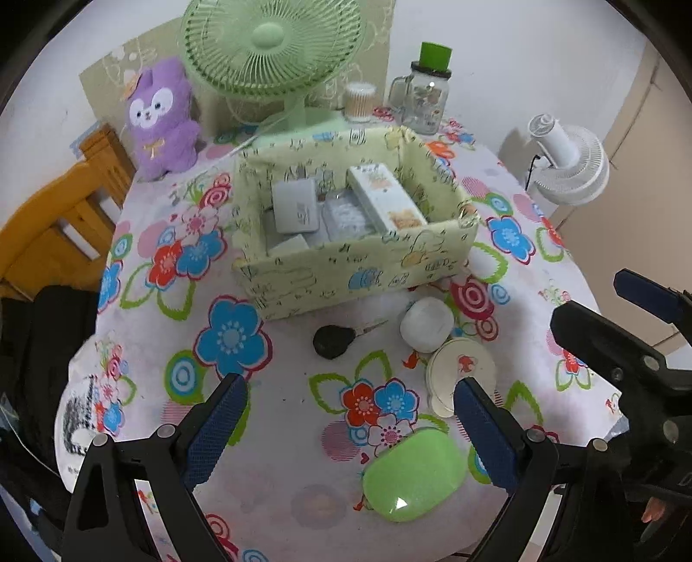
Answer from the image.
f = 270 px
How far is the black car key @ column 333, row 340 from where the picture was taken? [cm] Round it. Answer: 24 centimetres.
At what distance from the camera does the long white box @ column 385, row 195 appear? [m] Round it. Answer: 0.25 metres.
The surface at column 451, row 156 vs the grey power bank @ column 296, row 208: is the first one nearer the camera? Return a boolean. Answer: False
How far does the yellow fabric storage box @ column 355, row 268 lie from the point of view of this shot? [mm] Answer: 201 millimetres.
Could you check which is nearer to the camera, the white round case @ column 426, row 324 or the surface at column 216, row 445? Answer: The surface at column 216, row 445.
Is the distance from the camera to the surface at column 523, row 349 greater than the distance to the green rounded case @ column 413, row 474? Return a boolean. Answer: True
